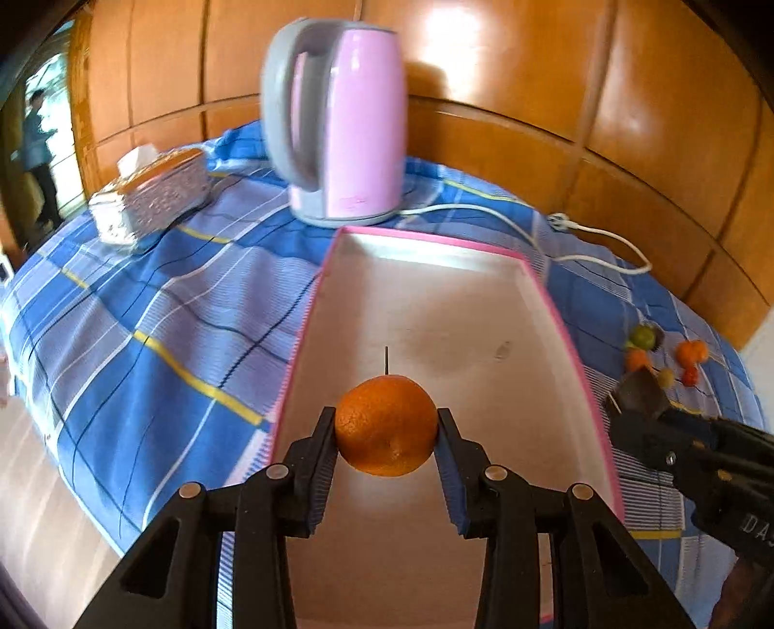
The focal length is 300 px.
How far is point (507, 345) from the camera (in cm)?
22.2
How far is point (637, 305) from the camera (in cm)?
31.7
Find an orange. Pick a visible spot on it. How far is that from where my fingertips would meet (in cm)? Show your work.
Where the fingertips would meet: at (383, 414), depth ~ 13.1 cm
Orange: at (385, 424), depth ~ 9.8 cm
Ahead = object depth - fingertip depth = 9.8 - 13.1 = -3.3 cm
Right of the fingertips ~ 0.1 cm
Down from the fingertips ~ -0.5 cm
Distance = sqrt(ahead**2 + right**2 + down**2) = sqrt((-3.3)**2 + 0.1**2 + (-0.5)**2) = 3.3 cm
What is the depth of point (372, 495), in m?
0.14
